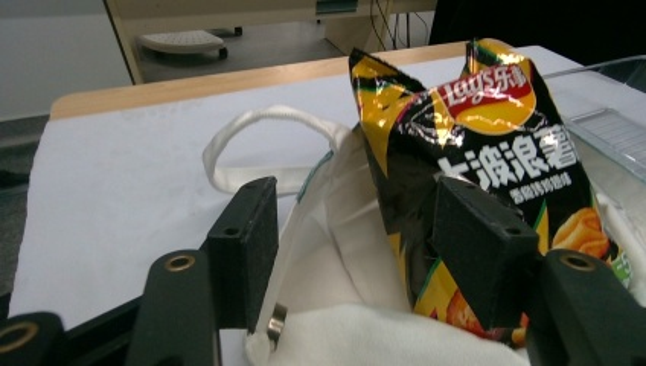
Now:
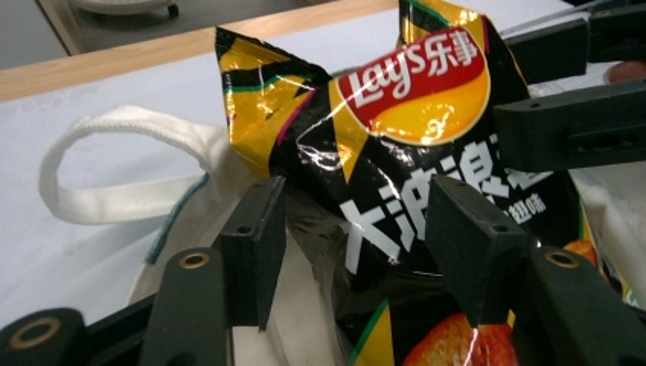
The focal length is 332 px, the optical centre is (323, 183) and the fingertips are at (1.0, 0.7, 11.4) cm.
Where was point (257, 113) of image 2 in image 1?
[373, 106]
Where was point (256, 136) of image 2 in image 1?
[378, 119]
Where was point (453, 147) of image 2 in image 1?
[507, 136]
